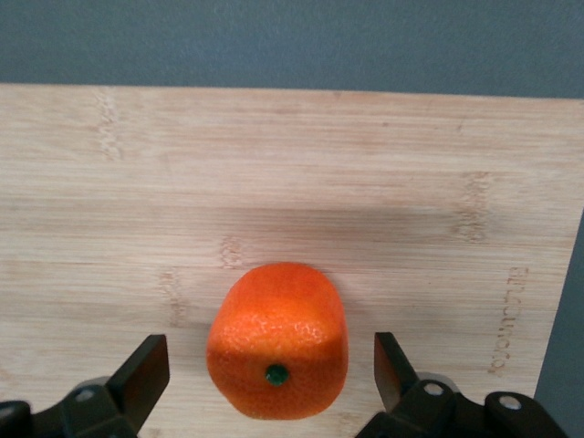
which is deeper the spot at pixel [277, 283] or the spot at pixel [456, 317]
The spot at pixel [456, 317].
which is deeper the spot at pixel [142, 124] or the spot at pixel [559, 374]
The spot at pixel [559, 374].
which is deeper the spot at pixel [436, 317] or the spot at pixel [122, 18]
The spot at pixel [436, 317].
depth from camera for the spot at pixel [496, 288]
Approx. 19.0 centimetres.
